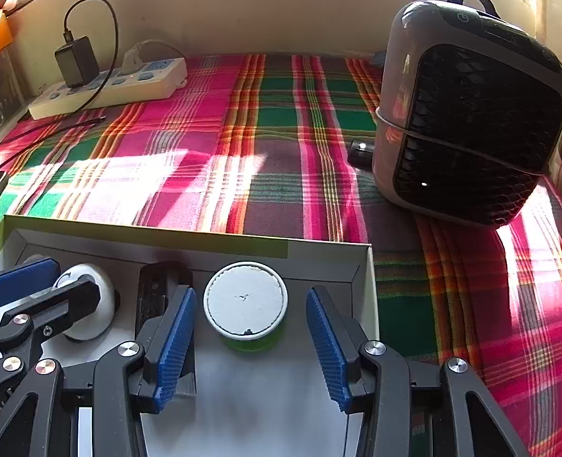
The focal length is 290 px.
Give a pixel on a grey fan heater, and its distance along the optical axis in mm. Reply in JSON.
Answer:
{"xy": [467, 111], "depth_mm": 114}

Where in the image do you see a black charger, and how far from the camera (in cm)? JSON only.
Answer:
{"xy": [78, 63], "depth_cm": 26.4}

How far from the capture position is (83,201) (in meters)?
0.190

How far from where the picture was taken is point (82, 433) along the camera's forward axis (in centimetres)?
9.4

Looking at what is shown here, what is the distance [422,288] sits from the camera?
15.1 centimetres

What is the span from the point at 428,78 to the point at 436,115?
0.065 feet

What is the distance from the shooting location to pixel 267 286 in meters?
0.116

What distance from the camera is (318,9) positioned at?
1.029 ft

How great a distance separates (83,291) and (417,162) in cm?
18.6

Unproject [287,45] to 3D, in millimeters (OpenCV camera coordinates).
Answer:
(17, -263, 362)

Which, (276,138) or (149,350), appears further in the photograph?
(276,138)

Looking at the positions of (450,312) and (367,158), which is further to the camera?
(367,158)

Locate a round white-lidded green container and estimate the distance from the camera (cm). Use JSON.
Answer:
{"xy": [246, 304], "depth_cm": 11.2}

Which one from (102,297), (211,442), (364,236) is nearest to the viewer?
(211,442)

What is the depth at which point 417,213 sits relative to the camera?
0.183 metres

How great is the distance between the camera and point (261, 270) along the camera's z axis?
0.395 feet

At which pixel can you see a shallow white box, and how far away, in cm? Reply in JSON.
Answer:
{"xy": [185, 241], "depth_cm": 13.3}

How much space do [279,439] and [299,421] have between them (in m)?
0.012

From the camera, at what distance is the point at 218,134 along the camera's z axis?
0.785 ft

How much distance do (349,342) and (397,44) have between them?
0.137 meters

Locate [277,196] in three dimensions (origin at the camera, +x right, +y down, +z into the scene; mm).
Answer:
(-2, -21, 193)
